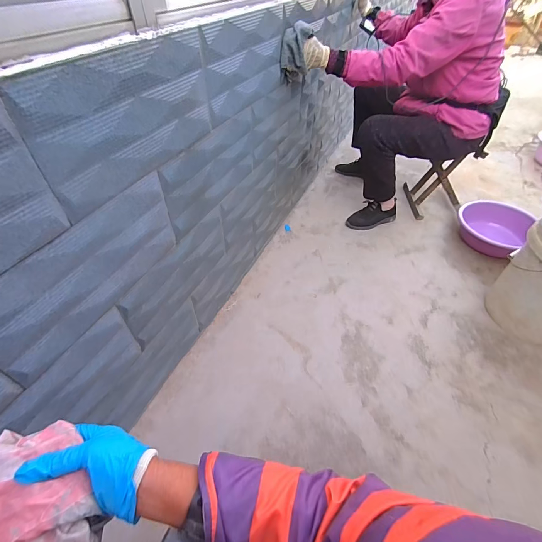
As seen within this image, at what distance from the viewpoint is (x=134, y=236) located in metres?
0.619

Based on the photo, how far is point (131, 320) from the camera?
707 mm

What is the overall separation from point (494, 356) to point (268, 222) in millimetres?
1005

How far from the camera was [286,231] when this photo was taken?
154.1 centimetres

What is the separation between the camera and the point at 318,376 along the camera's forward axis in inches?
39.44

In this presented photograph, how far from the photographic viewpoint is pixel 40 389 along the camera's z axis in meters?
0.542

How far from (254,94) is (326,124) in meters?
1.023

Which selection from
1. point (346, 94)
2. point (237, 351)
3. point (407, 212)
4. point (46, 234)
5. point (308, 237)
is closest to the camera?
point (46, 234)

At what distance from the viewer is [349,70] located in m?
1.059

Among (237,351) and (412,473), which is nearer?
(412,473)

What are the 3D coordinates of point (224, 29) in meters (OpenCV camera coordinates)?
(-0.101, -0.525, 0.663)

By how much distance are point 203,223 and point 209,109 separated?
287 millimetres

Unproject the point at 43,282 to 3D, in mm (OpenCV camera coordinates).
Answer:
(-351, 18, 471)

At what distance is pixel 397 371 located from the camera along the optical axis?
1.030m

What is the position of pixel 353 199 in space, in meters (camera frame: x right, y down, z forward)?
(0.482, -0.417, 1.778)

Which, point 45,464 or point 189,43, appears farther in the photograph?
point 189,43

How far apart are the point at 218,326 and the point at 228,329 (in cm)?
4.0

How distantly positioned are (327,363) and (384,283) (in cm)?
48.8

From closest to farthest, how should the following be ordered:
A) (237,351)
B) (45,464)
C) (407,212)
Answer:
(45,464)
(237,351)
(407,212)

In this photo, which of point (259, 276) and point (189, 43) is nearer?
point (189, 43)

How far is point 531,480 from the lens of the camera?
0.824 m

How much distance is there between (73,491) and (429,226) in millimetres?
1787

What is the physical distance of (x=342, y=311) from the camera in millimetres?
1198
